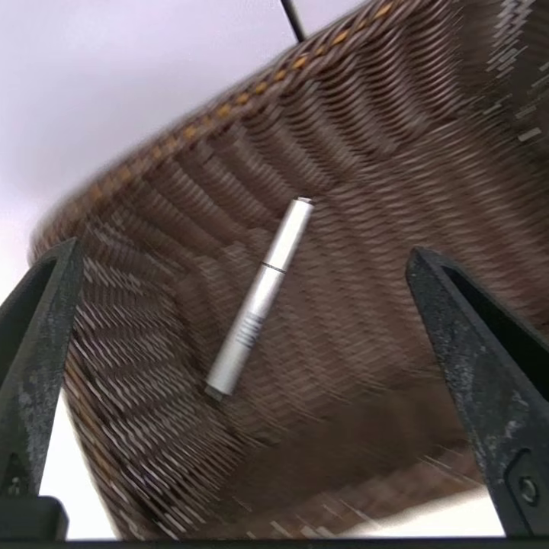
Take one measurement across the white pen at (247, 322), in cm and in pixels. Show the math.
True size ≈ 13.9 cm
Edges: (214, 396), (305, 198)
Apparent size = √((305 - 214)² + (396 - 198)²) = 218 px
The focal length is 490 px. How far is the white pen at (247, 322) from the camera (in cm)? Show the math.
Distance = focal length × true size / apparent size = 490 × 13.9 / 218 = 31.2 cm
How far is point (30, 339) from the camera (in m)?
0.092
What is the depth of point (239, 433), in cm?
30.6
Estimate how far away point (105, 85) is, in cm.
21.3
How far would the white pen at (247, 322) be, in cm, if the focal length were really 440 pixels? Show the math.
Distance = focal length × true size / apparent size = 440 × 13.9 / 218 = 28.1 cm
